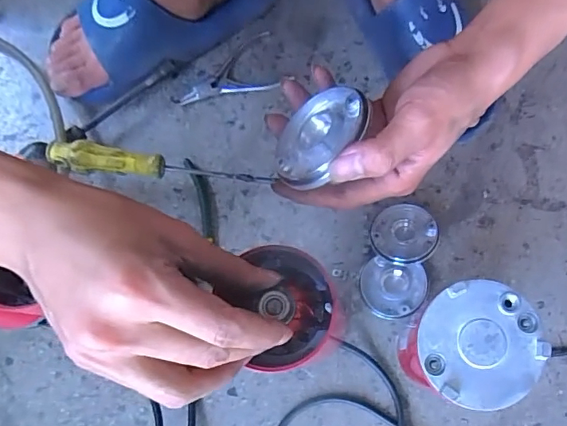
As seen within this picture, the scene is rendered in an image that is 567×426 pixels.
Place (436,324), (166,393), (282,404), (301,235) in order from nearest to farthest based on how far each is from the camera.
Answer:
(166,393), (436,324), (282,404), (301,235)

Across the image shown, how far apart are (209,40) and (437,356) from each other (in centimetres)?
50.8

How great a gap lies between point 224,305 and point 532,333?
176mm

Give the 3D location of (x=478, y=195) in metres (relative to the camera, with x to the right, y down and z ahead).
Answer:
(0.229, -0.020, 0.523)

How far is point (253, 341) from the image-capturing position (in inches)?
9.27

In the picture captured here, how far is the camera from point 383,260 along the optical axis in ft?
1.646

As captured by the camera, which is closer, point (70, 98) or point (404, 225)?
point (404, 225)

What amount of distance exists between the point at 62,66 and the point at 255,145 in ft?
0.775

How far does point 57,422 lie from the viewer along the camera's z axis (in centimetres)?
52.7

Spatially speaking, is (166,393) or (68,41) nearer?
(166,393)

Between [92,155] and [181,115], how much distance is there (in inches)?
4.62

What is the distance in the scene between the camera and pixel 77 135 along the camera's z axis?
23.48 inches

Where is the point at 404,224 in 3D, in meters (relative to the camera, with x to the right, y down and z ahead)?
(0.137, 0.015, 0.506)

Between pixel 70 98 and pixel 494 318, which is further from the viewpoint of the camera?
pixel 70 98

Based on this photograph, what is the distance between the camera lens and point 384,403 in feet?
1.537

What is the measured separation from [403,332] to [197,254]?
0.979 ft

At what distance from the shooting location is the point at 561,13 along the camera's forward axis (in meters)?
0.292

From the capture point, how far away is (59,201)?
25.1 cm

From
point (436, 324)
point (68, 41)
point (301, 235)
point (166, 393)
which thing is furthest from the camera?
point (68, 41)

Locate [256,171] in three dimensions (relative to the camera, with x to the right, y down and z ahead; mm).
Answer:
(-25, -45, 573)

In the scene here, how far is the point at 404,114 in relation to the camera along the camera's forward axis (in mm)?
275

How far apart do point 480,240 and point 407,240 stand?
88 millimetres

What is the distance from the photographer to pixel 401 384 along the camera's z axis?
47.1cm
